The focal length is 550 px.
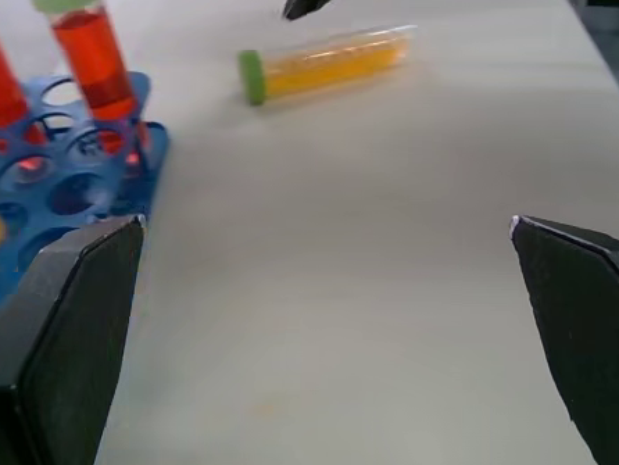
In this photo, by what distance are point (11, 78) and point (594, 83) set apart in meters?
0.36

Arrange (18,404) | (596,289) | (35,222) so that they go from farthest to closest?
1. (35,222)
2. (596,289)
3. (18,404)

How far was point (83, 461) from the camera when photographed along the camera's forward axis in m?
0.07

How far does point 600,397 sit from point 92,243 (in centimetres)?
7.5

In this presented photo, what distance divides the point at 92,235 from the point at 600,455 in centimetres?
8.0

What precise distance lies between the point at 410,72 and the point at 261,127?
114 millimetres

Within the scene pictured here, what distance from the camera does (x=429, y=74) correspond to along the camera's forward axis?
1.252 feet

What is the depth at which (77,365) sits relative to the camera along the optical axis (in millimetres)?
70

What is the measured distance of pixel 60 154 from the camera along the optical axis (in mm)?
272

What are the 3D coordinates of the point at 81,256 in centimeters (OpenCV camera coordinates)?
(-3.2, 0.3, 7.5)

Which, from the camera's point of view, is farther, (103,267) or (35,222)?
(35,222)

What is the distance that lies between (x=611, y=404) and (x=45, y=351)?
72mm

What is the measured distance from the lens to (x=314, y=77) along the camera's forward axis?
0.37 metres

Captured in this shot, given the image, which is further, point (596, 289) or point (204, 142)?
point (204, 142)

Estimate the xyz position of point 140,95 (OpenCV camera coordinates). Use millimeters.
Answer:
(-94, -77, 299)

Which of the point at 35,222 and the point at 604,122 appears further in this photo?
the point at 604,122

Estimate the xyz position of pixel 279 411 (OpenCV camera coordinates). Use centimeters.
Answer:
(-1.3, 7.5, 23.1)

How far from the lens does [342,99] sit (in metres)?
0.37

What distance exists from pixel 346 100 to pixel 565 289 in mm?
298

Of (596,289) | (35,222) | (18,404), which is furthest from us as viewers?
(35,222)

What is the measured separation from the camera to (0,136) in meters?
0.28

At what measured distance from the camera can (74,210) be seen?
0.26m

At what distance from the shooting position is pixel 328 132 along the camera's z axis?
349mm
